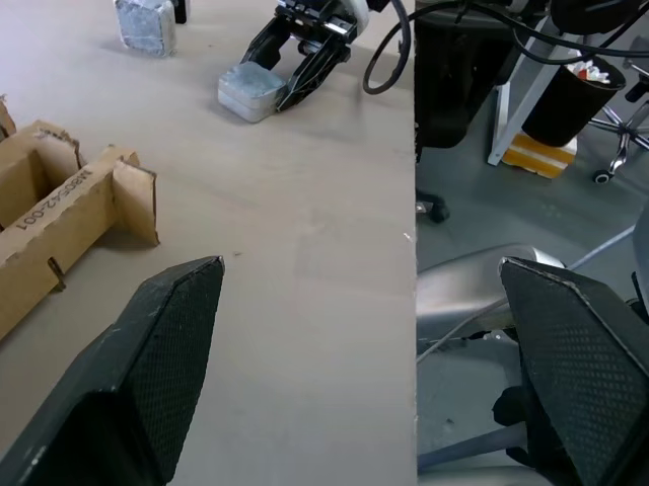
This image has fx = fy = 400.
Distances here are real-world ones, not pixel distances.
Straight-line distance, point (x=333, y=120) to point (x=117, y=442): 0.288 m.
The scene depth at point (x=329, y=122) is 0.314 m.
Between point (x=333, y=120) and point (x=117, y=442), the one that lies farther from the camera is point (x=333, y=120).
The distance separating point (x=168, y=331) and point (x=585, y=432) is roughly 0.075 m.
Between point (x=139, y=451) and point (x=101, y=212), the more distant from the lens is point (x=101, y=212).
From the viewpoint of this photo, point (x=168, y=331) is 0.070 m away.
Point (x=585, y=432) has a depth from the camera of 0.070 m.
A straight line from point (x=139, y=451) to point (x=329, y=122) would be 0.285 m long.
